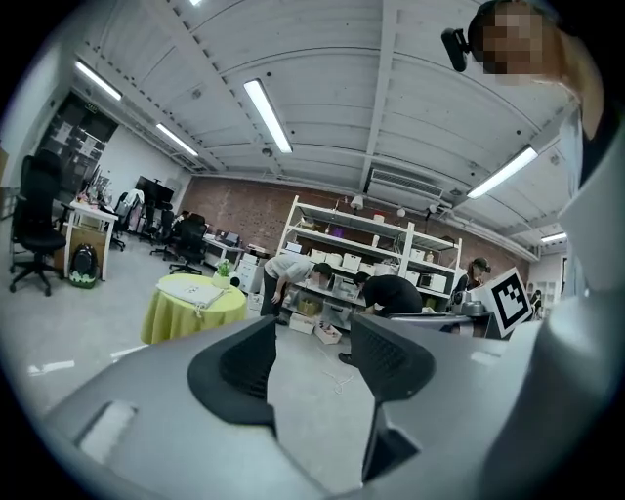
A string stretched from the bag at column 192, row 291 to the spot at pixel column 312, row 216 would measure 2.52 m.
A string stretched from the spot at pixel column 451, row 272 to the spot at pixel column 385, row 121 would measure 2.49 m.
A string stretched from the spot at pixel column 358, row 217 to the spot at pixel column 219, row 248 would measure 3.39 m.
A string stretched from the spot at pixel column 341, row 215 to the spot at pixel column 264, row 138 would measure 2.08 m.
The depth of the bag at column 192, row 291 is 0.61 m.
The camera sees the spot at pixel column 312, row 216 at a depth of 2.92 m.
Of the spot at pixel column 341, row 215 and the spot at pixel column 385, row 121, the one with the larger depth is the spot at pixel column 341, row 215.
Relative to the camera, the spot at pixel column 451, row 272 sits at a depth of 1.91 m.
